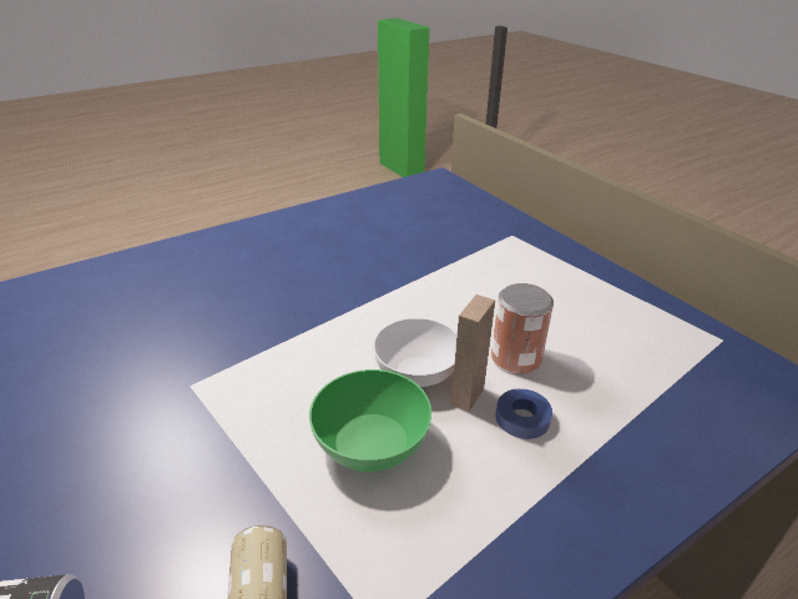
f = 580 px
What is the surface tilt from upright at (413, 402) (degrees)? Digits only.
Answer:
24
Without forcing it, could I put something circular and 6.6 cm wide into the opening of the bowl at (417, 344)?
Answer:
yes
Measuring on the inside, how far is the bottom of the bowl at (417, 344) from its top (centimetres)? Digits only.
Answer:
4.6
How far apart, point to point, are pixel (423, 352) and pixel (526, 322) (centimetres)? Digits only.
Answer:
16.3
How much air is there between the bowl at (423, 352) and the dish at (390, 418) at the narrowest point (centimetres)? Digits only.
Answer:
0.9
